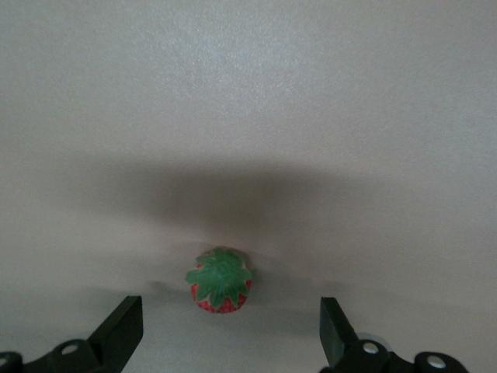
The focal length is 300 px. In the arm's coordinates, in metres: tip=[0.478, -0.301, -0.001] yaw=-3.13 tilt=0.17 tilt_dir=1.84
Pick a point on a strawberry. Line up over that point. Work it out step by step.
Strawberry: pixel (221, 279)
Where the gripper would land: (232, 297)
Error right in the picture ≈ -0.004 m
Error up in the picture ≈ 0.025 m
Picture right, in the arm's axes = (cos(yaw), sin(yaw)) = (cos(-3.13), sin(-3.13)) = (-1.000, -0.012)
Picture up, in the arm's axes = (-sin(yaw), cos(yaw)) = (0.012, -1.000)
Move = error right × picture right + error up × picture up = -0.004 × (-1.000, -0.012) + 0.025 × (0.012, -1.000) = (0.004, -0.025) m
Target = tip + move = (0.478, -0.301) + (0.004, -0.025) = (0.482, -0.326) m
Length of the move = √(0.004² + (-0.025)²) = 0.025 m
Lined up already (within 0.02 m)? 0.025 ≥ 0.02, so no
